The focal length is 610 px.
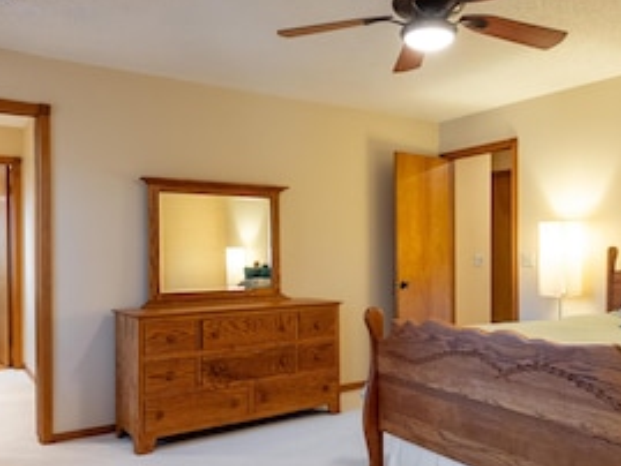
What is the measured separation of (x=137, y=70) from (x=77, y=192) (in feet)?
2.99

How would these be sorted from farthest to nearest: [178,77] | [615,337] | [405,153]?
[405,153] > [178,77] > [615,337]

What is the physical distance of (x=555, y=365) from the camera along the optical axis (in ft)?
7.12

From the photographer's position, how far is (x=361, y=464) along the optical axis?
132 inches

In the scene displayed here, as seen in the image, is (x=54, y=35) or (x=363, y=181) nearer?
(x=54, y=35)

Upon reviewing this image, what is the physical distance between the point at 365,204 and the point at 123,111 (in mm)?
2119

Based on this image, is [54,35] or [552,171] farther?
[552,171]

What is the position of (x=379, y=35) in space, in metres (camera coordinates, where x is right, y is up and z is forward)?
(0.40, 1.11, 3.42)

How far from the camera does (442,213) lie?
5.40 meters

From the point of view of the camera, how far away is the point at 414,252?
17.1ft

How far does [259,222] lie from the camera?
4.69 metres

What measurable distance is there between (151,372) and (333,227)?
201 centimetres

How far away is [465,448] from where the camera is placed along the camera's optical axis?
2.54 metres

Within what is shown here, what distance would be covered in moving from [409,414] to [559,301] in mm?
2173

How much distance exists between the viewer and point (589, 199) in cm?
442

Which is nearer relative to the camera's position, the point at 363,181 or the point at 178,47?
the point at 178,47

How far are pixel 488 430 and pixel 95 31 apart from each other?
288 cm

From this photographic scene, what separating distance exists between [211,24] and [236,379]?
2.19 m

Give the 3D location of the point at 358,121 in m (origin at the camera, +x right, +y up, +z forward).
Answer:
(0.43, 0.95, 5.21)

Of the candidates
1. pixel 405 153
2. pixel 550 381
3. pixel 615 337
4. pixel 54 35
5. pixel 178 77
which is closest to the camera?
pixel 550 381

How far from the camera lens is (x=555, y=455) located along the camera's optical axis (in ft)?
7.11

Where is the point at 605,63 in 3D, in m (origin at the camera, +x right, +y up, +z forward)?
(1.94, 1.11, 3.93)

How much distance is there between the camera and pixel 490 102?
494cm
